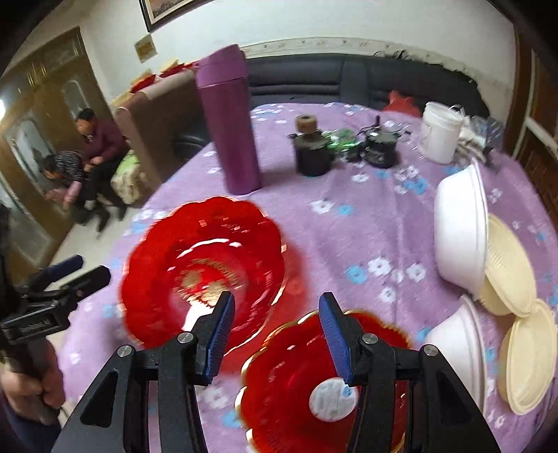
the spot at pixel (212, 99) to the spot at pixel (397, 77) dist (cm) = 130
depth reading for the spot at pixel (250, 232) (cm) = 25
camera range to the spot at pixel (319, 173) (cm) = 33
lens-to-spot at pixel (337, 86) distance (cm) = 105
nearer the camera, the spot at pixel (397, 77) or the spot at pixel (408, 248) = spot at pixel (408, 248)
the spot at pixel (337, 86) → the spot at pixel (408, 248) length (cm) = 130
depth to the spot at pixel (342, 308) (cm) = 20
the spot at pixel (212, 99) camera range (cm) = 22
